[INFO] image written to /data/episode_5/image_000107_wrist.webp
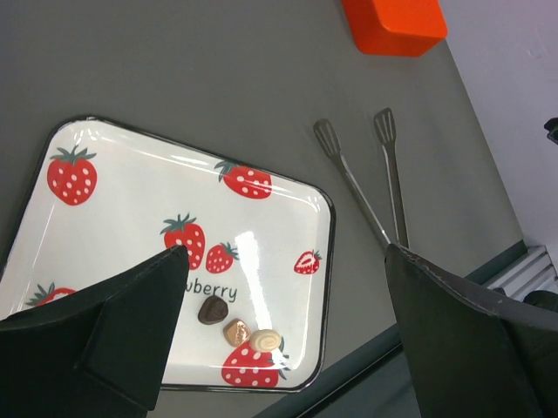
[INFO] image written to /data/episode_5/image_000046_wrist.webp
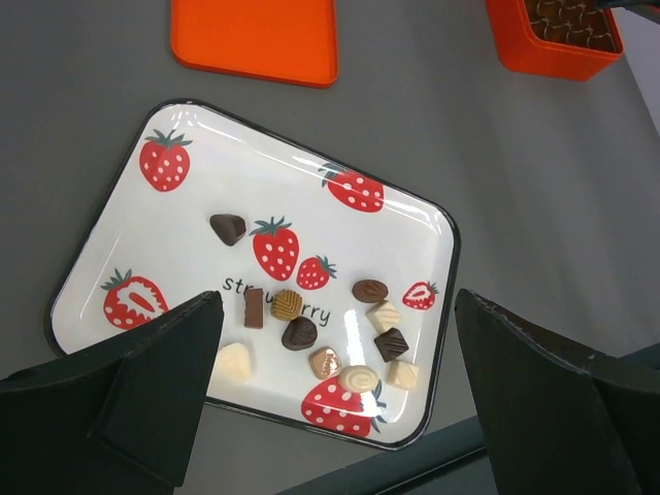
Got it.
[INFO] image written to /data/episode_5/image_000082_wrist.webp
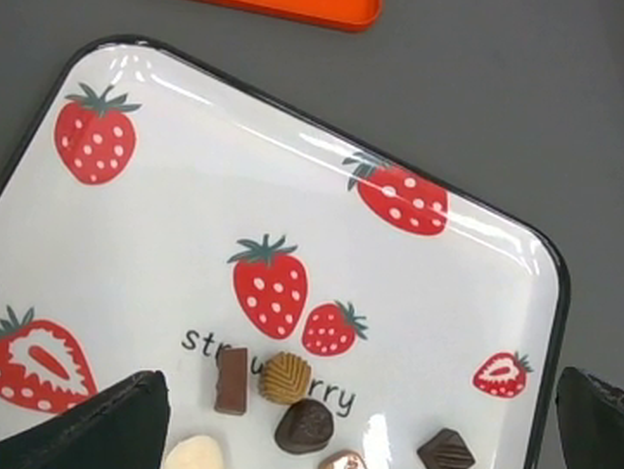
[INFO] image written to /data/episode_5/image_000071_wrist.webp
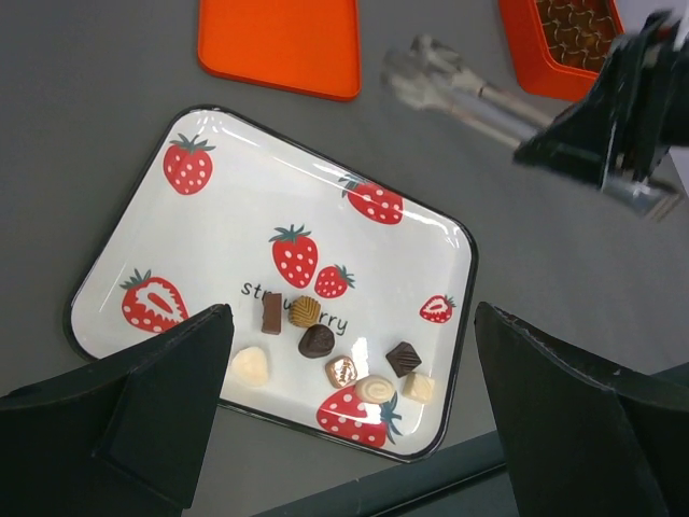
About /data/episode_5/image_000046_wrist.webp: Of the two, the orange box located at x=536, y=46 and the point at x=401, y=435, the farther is the orange box located at x=536, y=46.
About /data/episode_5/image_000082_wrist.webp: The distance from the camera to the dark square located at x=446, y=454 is 39.1 cm.
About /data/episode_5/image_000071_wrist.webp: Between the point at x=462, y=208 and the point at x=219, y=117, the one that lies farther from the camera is the point at x=462, y=208.
